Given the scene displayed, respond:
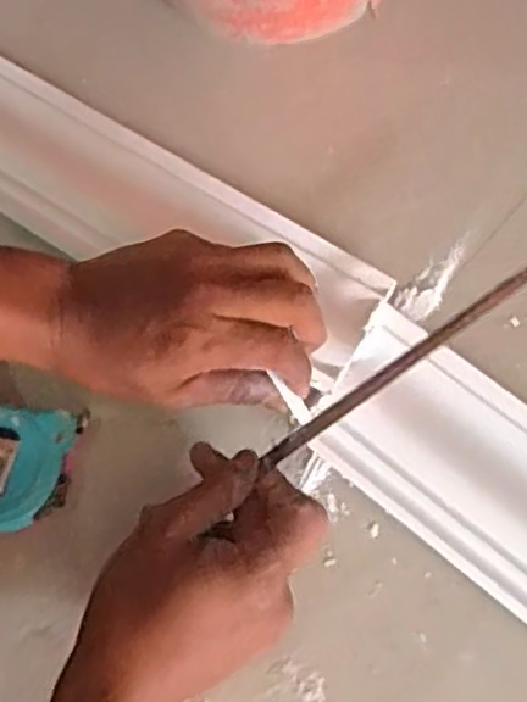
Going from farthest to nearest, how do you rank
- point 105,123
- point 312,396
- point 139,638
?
point 105,123, point 312,396, point 139,638

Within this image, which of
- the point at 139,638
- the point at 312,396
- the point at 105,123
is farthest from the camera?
the point at 105,123

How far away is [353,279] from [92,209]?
6.42 inches

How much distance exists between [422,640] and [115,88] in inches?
15.28

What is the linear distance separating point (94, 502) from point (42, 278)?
138 millimetres

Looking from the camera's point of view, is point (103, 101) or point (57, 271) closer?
point (57, 271)

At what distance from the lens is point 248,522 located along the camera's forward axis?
389 mm

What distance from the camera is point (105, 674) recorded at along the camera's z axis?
36.3 cm

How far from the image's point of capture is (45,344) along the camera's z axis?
387 millimetres

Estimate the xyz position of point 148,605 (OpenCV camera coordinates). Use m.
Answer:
(-0.052, 0.111, 0.372)

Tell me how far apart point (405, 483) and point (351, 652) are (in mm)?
90

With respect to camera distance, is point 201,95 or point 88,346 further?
point 201,95

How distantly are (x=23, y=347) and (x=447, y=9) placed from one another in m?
0.359

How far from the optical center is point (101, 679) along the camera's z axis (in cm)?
36.3

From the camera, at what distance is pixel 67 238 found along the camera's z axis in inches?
18.25

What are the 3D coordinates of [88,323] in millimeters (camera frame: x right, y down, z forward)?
(-85, -14, 383)

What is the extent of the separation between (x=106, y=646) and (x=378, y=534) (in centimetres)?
15.3

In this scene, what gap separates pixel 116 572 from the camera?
1.246 ft

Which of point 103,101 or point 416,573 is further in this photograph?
point 103,101

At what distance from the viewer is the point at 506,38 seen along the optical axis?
506 mm

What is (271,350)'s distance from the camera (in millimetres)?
380

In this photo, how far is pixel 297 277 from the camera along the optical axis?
1.255 ft

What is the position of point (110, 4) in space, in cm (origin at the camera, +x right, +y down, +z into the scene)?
(-11.1, -25.0, 53.1)
